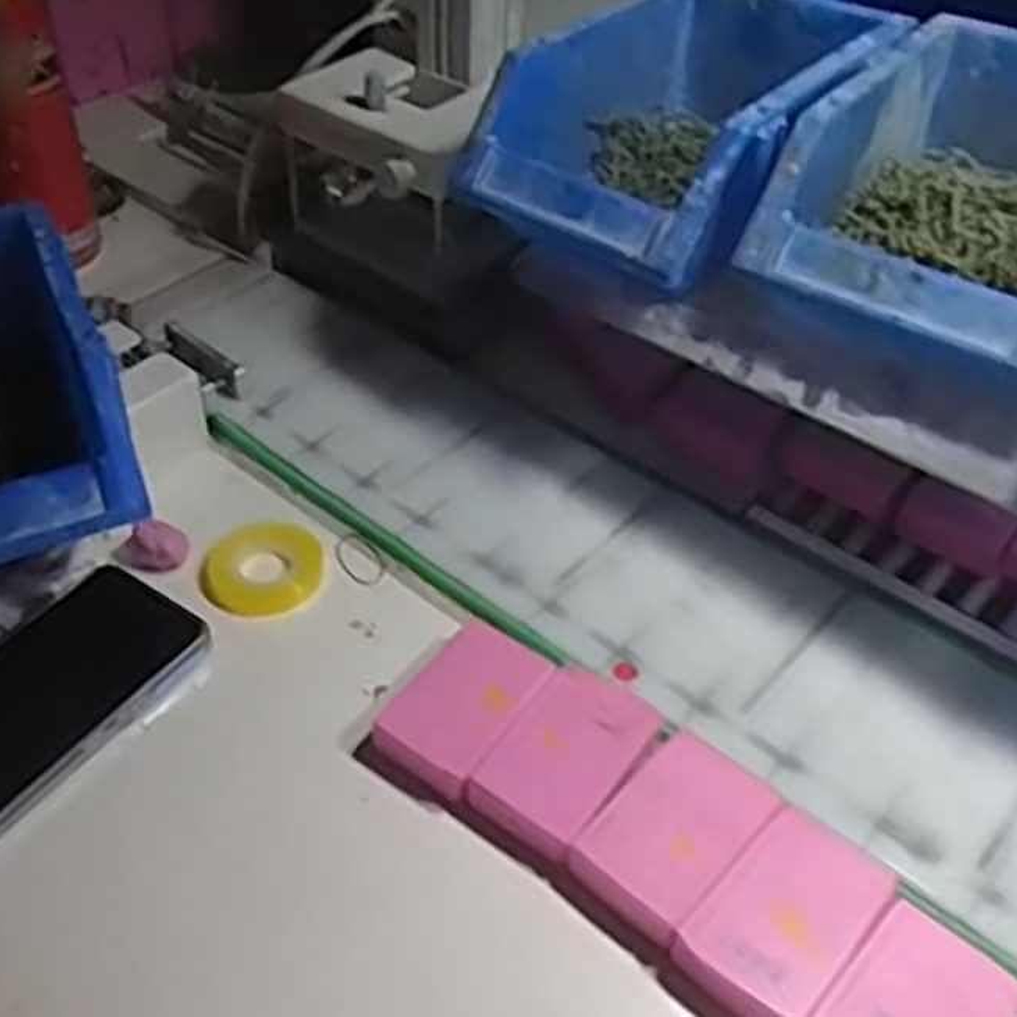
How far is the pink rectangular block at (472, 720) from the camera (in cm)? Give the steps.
Endpoints: (507, 636), (407, 771)
Actual size ≈ 6.6 cm
Size in the image = √((507 - 407)² + (771 - 636)²) = 168 px
Focal length ≈ 1140 px
Depth = focal length × actual size / size in the image = 1140 × 6.6 / 168 = 44.8 cm
